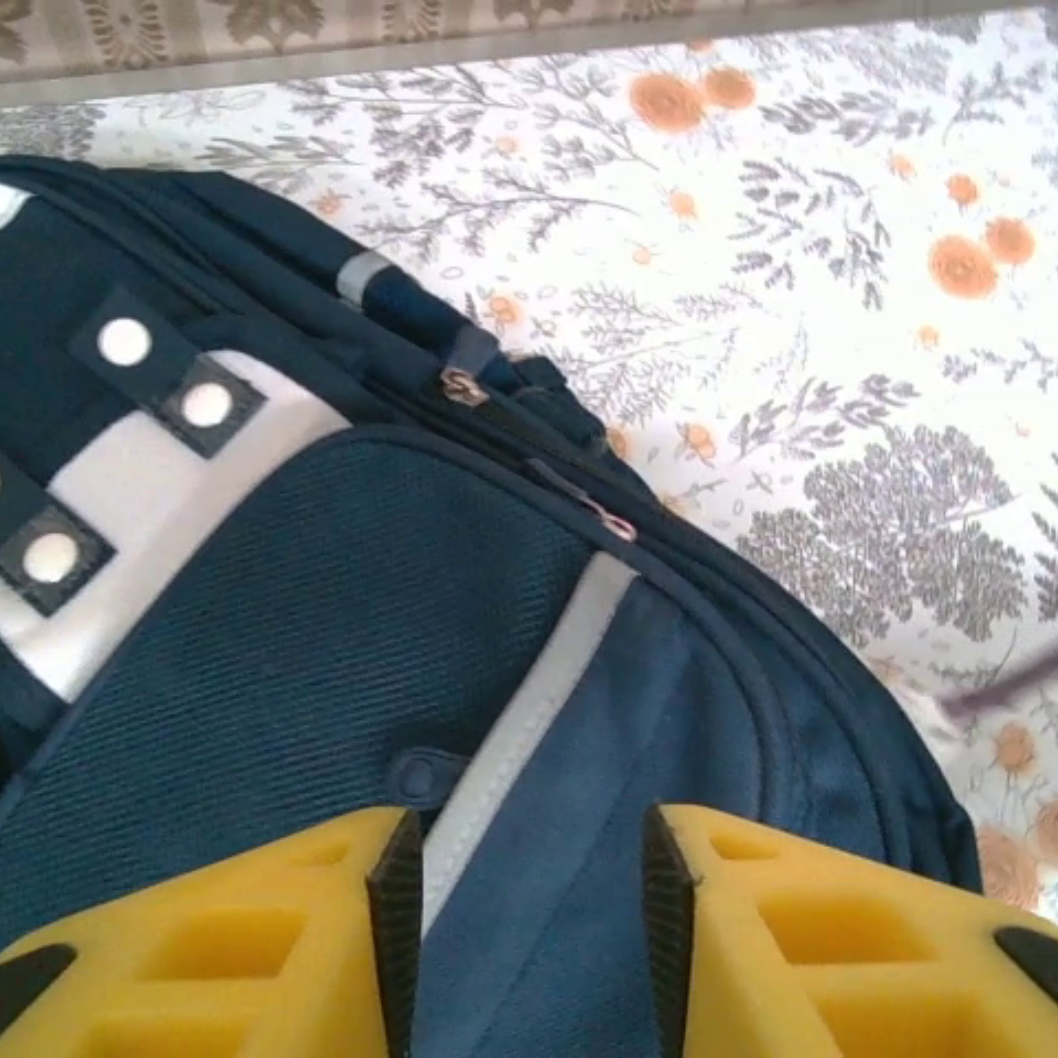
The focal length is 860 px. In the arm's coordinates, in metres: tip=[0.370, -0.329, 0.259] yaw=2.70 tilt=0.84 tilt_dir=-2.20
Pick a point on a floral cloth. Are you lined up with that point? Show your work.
Floral cloth: pixel (907, 333)
Where the gripper would land if it went straight down: (399, 860)
Error right in the picture ≈ 0.245 m
Error up in the picture ≈ 0.246 m
Picture right, in the arm's axes = (cos(yaw), sin(yaw)) = (cos(2.70), sin(2.70)) = (-0.904, 0.427)
Picture up, in the arm's axes = (-sin(yaw), cos(yaw)) = (-0.427, -0.904)
Move = error right × picture right + error up × picture up = 0.245 × (-0.904, 0.427) + 0.246 × (-0.427, -0.904) = (-0.327, -0.118) m
Goal = tip + move = (0.370, -0.329) + (-0.327, -0.118) = (0.043, -0.447) m
Length of the move = √((-0.327)² + (-0.118)²) = 0.348 m
Lined up (within 0.02 m)? 0.348 ≥ 0.02, so no
